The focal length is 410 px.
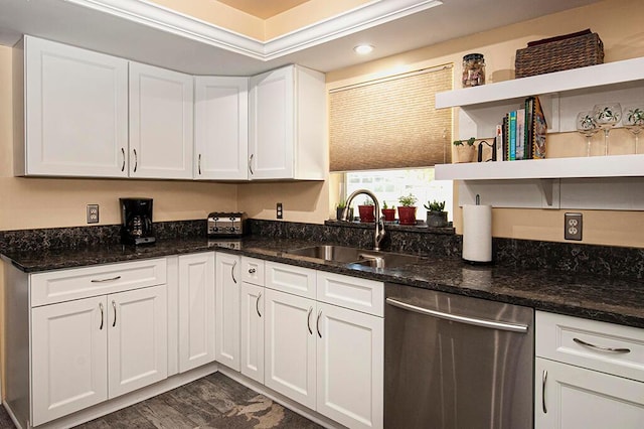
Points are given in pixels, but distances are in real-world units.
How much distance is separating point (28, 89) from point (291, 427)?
2.41 meters

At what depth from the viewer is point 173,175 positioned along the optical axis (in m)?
3.04

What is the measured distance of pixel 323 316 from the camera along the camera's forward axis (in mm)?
2238

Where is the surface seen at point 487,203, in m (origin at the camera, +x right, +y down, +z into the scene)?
(0.91, -0.06, 2.27)

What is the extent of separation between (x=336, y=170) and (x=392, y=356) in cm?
150

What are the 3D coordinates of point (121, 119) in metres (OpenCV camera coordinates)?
(-1.32, -0.63, 2.73)

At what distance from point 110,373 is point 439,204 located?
220 centimetres

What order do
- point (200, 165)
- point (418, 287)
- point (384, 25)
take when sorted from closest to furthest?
point (418, 287) → point (384, 25) → point (200, 165)

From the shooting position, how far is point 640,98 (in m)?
1.78

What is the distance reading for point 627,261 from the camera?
184 cm

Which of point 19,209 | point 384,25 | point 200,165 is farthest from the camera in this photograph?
point 200,165

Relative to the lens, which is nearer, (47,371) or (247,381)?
(47,371)

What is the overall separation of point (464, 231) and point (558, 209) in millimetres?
453

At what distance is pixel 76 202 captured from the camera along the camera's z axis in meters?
2.84

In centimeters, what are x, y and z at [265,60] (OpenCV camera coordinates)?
(-38, -103, 279)

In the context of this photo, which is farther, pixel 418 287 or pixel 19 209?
pixel 19 209

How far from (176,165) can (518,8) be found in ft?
7.75

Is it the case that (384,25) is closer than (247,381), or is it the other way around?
(384,25)

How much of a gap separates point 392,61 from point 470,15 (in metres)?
0.68

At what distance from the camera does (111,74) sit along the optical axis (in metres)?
2.67

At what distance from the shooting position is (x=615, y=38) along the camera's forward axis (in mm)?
1874

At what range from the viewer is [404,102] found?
104 inches

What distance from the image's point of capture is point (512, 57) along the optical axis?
2176mm
